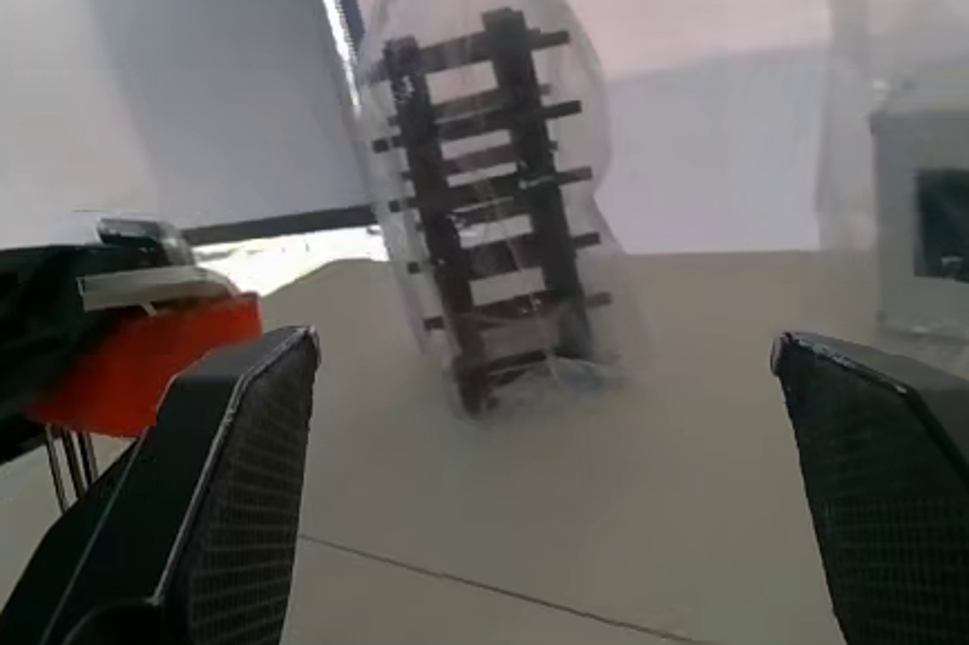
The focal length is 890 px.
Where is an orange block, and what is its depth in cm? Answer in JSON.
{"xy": [117, 384], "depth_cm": 15.7}
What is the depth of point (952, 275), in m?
0.44
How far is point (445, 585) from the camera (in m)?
0.37
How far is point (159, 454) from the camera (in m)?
0.07
